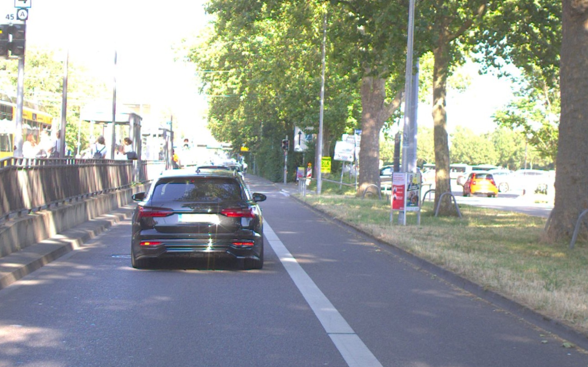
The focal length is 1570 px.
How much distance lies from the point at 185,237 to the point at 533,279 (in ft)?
15.5

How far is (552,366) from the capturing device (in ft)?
38.4

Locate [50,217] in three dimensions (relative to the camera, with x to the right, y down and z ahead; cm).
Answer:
(-407, 57, 2613)

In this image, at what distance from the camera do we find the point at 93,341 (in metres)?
12.9

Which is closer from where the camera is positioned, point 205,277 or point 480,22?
point 205,277

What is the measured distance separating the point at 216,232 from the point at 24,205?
415 cm

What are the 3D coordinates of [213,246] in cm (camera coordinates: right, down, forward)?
(-107, 83, 2084)

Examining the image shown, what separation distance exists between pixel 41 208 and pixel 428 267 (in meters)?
7.01

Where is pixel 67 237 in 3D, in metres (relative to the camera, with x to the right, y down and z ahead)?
(-3.89, 0.92, 26.75)

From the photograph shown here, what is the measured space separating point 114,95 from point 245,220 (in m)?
34.4

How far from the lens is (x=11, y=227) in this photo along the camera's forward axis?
72.1 feet

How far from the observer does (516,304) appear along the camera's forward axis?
16.4 meters

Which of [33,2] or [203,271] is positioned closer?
[203,271]

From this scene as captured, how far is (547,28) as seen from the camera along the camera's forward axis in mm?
47428

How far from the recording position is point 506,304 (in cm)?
1695

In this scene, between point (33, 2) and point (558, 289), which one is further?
point (33, 2)

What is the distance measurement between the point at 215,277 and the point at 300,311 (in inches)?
181

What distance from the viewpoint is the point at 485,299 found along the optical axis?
57.7 ft

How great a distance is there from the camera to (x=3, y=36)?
86.1 feet

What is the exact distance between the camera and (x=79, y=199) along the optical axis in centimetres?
3223

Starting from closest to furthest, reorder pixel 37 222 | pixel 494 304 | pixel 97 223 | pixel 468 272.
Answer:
1. pixel 494 304
2. pixel 468 272
3. pixel 37 222
4. pixel 97 223

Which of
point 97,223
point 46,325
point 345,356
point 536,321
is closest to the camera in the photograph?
point 345,356

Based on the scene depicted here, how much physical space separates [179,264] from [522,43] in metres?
27.2
